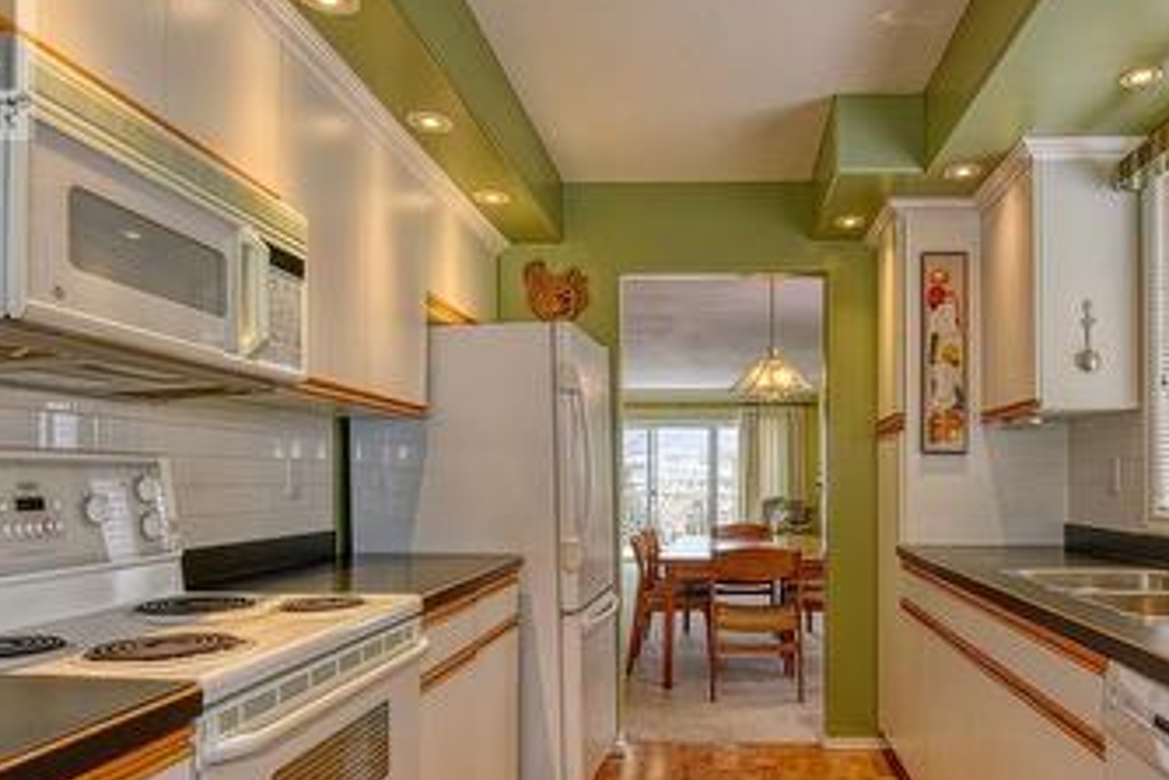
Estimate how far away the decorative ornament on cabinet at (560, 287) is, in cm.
370.9
